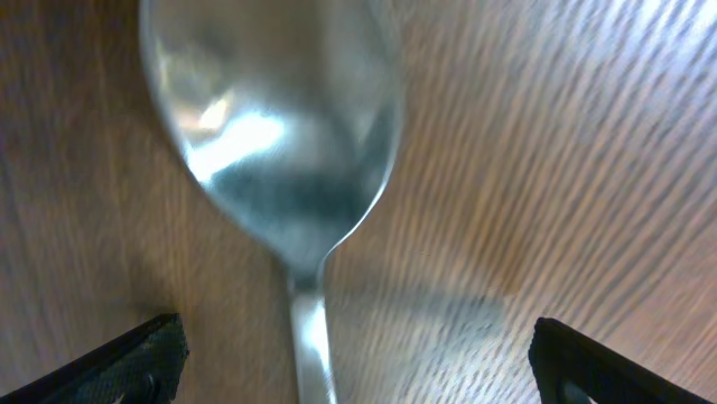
Input: What left/right and up/down correction puts the spoon dead ahead of the jaws?
Output: left by 0.016 m; up by 0.064 m
Input: I'd like the distance from the camera to the spoon.
Output: around 0.072 m
